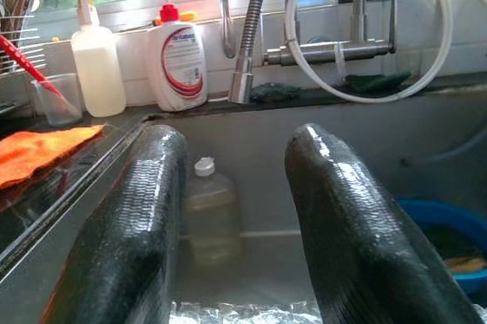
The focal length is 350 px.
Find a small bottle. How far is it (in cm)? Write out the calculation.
Position in the image: (212, 212)
Opposite edges: (207, 157), (216, 264)
Span in the image = √((216 − 207)² + (264 − 157)²) = 107 px
Actual span ≈ 16.7 cm
Distance = focal length × actual span / span in the image = 350 × 16.7 / 107 = 54.6 cm
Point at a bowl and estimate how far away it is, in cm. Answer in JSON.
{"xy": [426, 212], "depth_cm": 50.3}
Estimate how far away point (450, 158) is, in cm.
50.4
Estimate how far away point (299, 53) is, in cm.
48.6
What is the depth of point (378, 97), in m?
0.486
